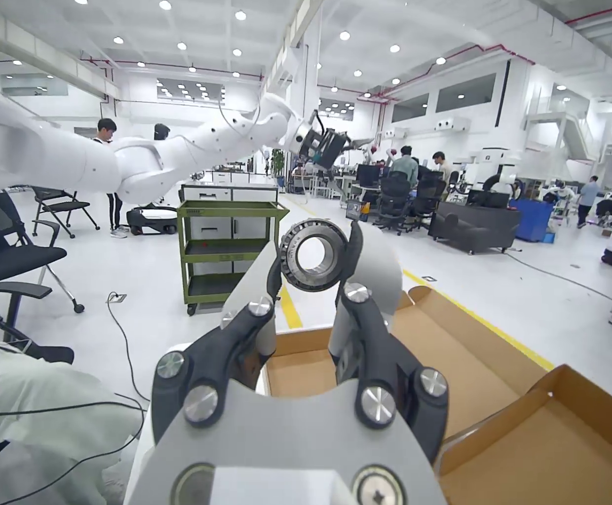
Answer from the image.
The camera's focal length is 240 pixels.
The estimated depth of the roller bearing seen at (314, 282) from the camera is 12.9cm.
With point (498, 345) set to zero depth, point (155, 343) sits at 98.0cm.
Looking through the camera, point (388, 417) is about 5.6cm away.
